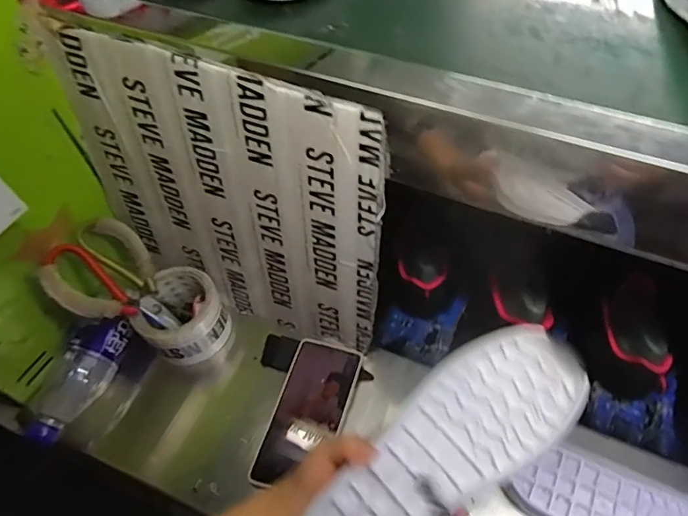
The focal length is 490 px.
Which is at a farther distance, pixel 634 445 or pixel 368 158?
pixel 634 445

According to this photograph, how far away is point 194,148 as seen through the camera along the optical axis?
0.485 meters

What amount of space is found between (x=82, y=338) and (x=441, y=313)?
17.40 inches

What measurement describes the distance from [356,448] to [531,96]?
299mm

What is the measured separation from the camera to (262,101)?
411 millimetres

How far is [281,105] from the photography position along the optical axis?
0.403 meters

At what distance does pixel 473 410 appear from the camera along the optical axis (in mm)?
391

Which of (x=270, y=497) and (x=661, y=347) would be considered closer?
(x=270, y=497)

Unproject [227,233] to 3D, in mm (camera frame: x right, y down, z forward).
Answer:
(-126, -27, 557)

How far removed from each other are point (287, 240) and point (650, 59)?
1.196 ft

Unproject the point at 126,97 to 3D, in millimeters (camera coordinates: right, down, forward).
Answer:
(-203, -151, 483)

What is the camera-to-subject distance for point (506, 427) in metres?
0.381

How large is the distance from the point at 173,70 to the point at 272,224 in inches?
6.45

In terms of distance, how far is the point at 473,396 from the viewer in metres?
0.393

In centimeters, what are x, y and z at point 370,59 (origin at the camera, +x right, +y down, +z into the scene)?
(2.1, -15.5, 38.4)

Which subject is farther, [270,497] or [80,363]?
[80,363]

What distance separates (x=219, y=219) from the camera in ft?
1.787

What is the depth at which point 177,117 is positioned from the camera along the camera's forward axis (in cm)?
47.0

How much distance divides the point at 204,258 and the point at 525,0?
441mm

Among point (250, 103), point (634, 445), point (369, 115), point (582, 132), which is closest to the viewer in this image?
point (582, 132)

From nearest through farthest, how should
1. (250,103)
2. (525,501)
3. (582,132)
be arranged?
(582,132) < (250,103) < (525,501)

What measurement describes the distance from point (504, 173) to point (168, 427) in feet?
2.123

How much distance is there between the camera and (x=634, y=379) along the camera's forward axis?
568 millimetres
